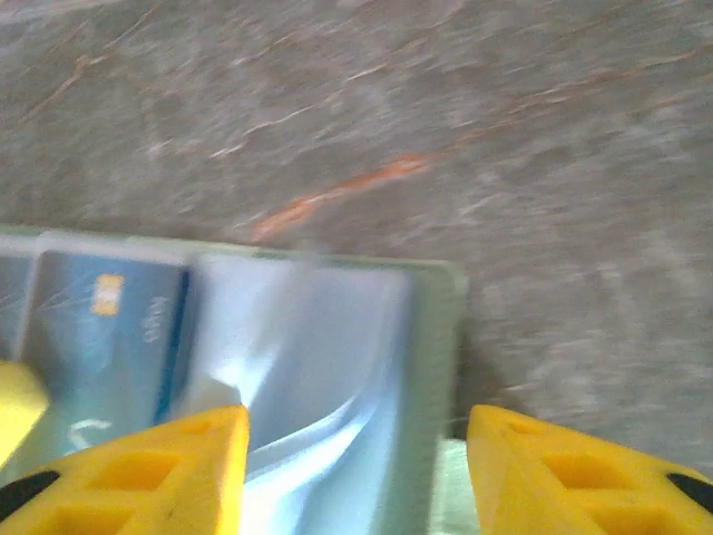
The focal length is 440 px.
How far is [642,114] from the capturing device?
0.105 m

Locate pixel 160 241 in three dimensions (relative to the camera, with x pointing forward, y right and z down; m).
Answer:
(0.134, -0.062, -0.007)

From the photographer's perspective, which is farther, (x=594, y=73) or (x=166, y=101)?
(x=166, y=101)

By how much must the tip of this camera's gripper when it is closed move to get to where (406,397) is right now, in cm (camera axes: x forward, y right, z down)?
(1.1, 1.0, -0.3)

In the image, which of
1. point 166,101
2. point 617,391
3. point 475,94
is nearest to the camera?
point 617,391

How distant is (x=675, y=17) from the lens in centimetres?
10.7

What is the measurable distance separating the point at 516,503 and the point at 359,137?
9.6 centimetres

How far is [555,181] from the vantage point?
10.8 centimetres

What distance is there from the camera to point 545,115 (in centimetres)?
11.1

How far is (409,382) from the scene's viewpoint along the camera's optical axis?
10.4cm

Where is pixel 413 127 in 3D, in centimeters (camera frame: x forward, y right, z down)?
(12.0, 1.5, -3.8)

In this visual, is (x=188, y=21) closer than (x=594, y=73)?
No

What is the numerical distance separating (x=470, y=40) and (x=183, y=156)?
9.4 centimetres

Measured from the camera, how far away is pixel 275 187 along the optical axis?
0.128 metres

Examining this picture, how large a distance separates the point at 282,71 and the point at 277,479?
4.56 inches

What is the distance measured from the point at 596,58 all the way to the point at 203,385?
0.131 meters

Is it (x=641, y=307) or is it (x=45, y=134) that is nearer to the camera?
(x=641, y=307)

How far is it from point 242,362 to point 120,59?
122mm

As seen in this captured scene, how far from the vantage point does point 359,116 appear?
0.126 metres

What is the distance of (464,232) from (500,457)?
5.6 centimetres

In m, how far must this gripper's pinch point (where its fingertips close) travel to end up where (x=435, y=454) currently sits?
0.022

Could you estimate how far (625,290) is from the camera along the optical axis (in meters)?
0.099

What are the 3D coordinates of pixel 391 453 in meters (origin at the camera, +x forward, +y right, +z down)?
(0.102, 0.007, 0.044)

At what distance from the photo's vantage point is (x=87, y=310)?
0.400 ft

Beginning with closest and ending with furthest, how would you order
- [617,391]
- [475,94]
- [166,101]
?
[617,391]
[475,94]
[166,101]

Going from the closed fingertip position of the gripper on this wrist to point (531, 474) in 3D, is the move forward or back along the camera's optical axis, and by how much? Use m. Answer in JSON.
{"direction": "back", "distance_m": 0.030}

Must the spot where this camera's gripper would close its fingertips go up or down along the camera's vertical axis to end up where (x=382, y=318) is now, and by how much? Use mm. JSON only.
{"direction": "up", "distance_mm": 22}
